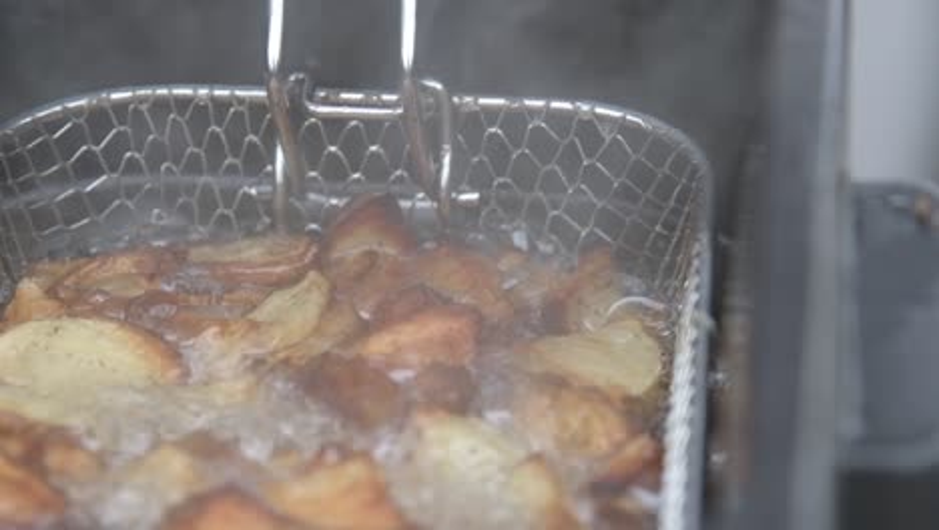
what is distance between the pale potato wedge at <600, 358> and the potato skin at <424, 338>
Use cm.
~6.0 centimeters.
